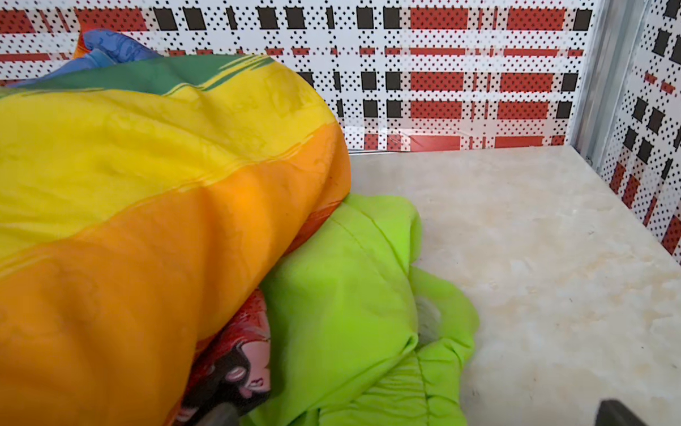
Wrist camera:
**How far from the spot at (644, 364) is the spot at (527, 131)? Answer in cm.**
33.3 centimetres

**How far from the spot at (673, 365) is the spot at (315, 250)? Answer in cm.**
23.1 centimetres

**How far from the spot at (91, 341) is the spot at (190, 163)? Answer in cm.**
7.6 centimetres

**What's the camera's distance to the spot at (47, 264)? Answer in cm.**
11.3 centimetres

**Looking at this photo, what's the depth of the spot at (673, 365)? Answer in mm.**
201 millimetres

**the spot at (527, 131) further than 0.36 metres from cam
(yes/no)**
yes

